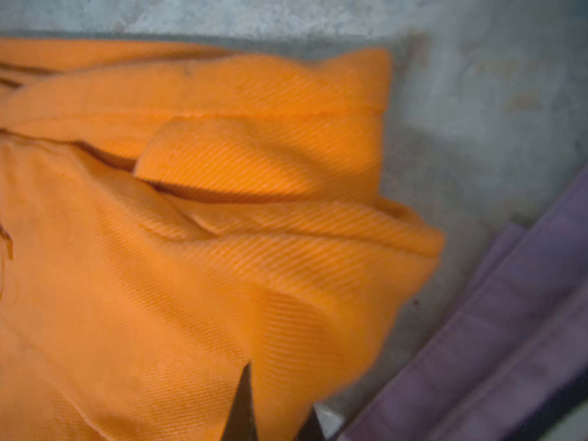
Checking: how far is the spot at pixel 150,274 from my camera right now?
In camera coordinates, the spot at pixel 150,274 has a depth of 9.8 cm.
the spot at pixel 518,341 further than 4.9 cm from cam
Yes or no?
yes
What depth does the camera see the spot at pixel 145,86 at?
From the lens, the spot at pixel 145,86 is about 9.3 cm away.
i need the depth for the spot at pixel 85,97
As far as I can tell, the spot at pixel 85,97 is 10.3 cm from the camera.
Could you estimate how far the spot at pixel 409,310 is from the camera?
The spot at pixel 409,310 has a depth from the camera of 8.9 cm.
Compute the depth of the spot at pixel 38,382 in camera coordinates.
The distance from the camera to the spot at pixel 38,382 comes out to 13.6 cm.
Guess how far the spot at pixel 378,362 is from the lens.
In this image, the depth of the spot at pixel 378,362 is roughly 9.5 cm.
Distance between the spot at pixel 150,274 and the spot at pixel 85,97 please
The actual distance between the spot at pixel 150,274 and the spot at pixel 85,97 is close to 7.9 cm.
